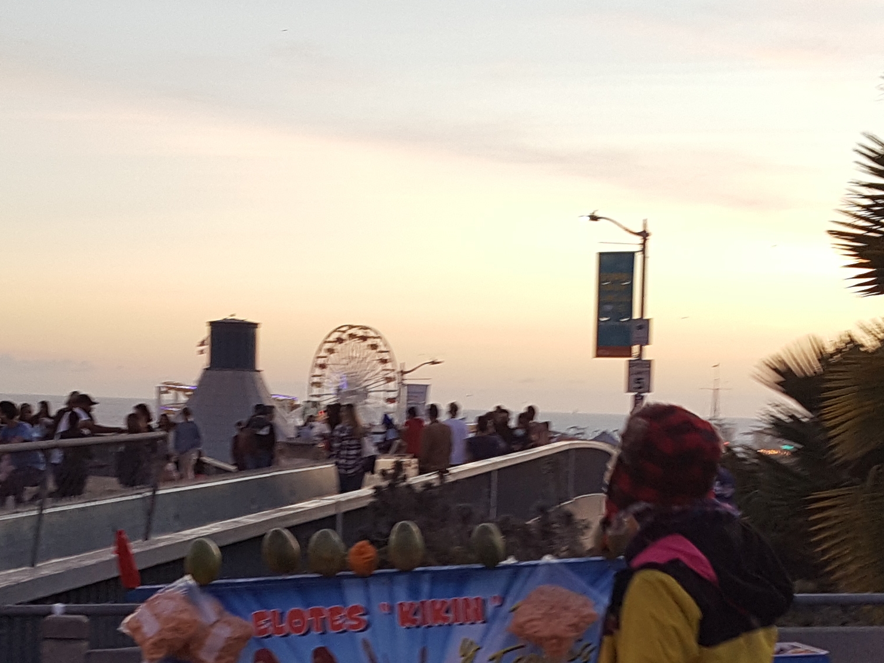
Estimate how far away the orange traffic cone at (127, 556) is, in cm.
533.2
